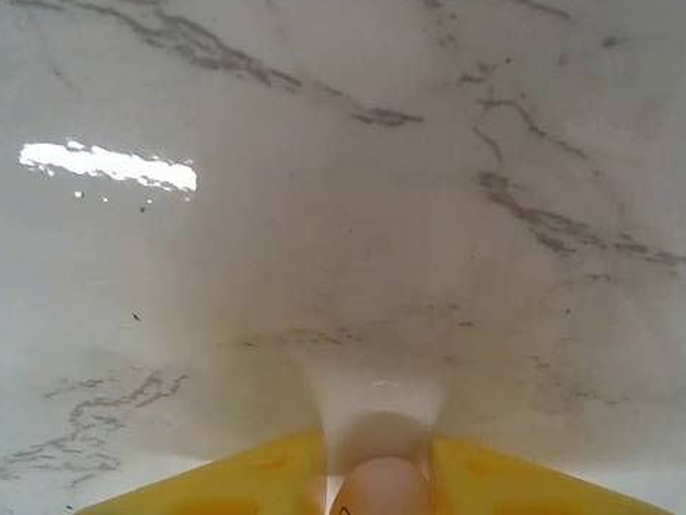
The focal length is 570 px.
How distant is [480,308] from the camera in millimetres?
76

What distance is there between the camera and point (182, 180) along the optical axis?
68 mm

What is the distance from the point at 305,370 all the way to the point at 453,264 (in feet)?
0.090

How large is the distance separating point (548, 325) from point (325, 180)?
0.036m

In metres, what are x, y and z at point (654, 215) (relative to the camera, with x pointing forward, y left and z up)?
(0.066, -0.037, 0.005)

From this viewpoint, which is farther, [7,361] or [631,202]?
[7,361]

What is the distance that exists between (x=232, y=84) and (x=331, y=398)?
48 millimetres

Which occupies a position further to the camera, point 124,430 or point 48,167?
point 124,430

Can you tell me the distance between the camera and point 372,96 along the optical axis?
0.060 m

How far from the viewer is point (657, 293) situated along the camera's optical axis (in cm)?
7.2

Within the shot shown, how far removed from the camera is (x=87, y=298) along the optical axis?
78mm

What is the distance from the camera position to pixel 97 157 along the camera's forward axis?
0.067m

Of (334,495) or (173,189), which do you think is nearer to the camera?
(173,189)

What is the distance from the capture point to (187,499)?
2.83 inches

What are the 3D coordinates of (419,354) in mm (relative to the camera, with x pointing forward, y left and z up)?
(81, -11, -14)

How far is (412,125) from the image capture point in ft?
0.203

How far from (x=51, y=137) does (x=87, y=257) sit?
0.016m

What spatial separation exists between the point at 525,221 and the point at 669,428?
4.7 cm

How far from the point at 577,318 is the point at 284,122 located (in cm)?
4.6

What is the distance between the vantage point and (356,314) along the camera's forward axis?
7.7 cm

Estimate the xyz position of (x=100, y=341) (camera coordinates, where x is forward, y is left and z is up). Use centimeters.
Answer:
(8.3, 3.4, -1.2)
